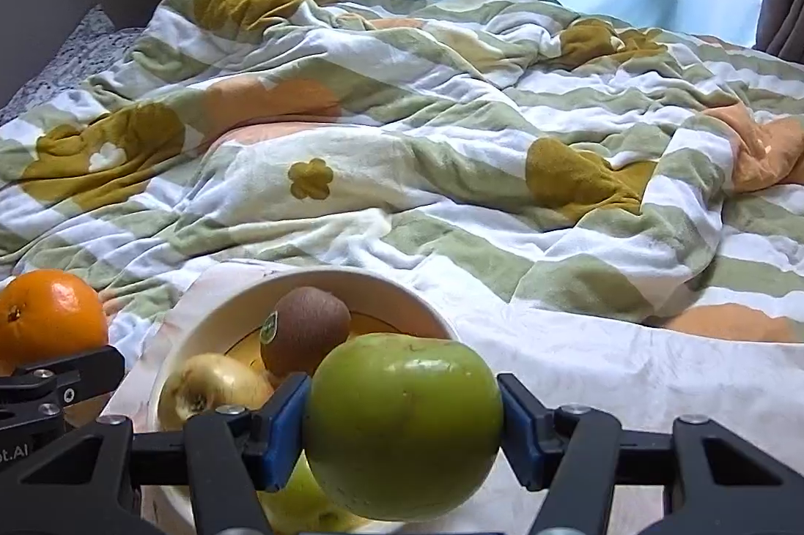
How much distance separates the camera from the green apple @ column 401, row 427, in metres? About 0.108 m from the camera.
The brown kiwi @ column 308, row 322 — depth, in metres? Maybe 0.325 m.
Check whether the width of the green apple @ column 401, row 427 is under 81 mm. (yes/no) Yes.
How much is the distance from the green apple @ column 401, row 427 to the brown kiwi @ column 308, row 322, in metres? That's roughly 0.224 m.
